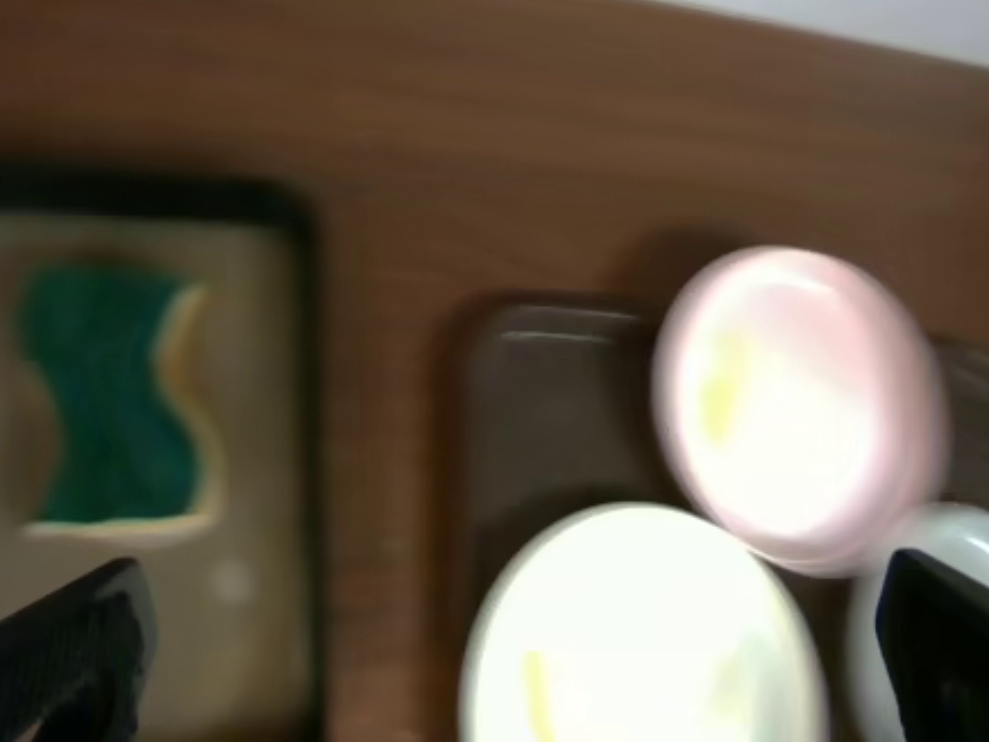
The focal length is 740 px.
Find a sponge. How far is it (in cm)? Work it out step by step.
Pixel: (107, 314)
Edges: (115, 266), (127, 541)
Size in the image = sqrt((127 - 115)^2 + (541 - 266)^2) = 275 px
Real size ≈ 12.1 cm
Depth = focal length * real size / size in the image = 740 * 12.1 / 275 = 32.6 cm
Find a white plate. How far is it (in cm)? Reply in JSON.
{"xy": [638, 638], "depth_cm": 38.3}
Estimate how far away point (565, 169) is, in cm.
46.7
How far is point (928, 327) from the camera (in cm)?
52.4
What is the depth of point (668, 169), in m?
0.494
